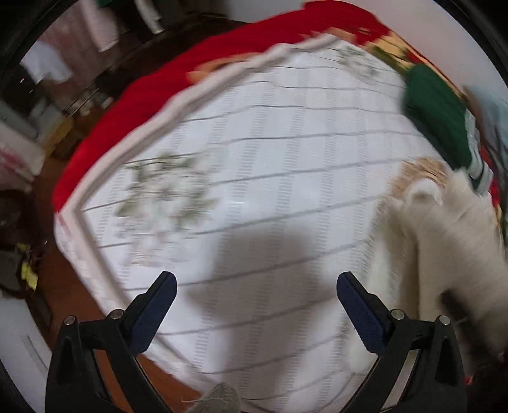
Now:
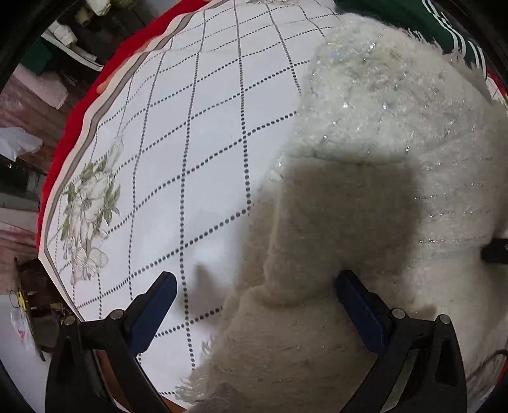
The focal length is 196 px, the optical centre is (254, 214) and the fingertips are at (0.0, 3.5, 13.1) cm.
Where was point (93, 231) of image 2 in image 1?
[173, 225]
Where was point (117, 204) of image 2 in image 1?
[213, 213]
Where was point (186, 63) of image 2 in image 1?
[292, 110]
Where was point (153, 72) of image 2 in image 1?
[257, 100]
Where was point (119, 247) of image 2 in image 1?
[207, 251]
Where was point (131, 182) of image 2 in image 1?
[231, 199]
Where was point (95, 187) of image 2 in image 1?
[180, 183]
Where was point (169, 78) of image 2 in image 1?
[275, 118]
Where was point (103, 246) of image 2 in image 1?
[185, 243]
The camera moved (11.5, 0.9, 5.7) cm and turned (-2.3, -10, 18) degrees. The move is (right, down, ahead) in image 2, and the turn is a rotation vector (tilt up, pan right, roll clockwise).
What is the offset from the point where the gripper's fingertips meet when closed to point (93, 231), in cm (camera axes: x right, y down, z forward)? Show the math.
Match in image 1: (173, 225)
Lens distortion: too large to triangulate
Depth ≈ 15.1 cm
Right of the camera ≈ -16.7 cm
Down from the camera ≈ 1.7 cm
Offset = (right, down, depth) - fingertips = (-16.7, 1.7, 15.1) - (0.0, 3.5, 13.1) = (-16.7, -1.8, 2.0) cm
Between the fingers? no
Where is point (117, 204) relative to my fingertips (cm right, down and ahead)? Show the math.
Match in image 1: (213, 213)
Lens distortion: too large to triangulate
Depth ≈ 14.4 cm
Right of the camera ≈ -12.3 cm
Down from the camera ≈ -0.9 cm
Offset = (right, down, depth) - fingertips = (-12.3, -0.9, 14.4) - (0.0, 3.5, 13.1) = (-12.3, -4.4, 1.3) cm
Between the fingers? no
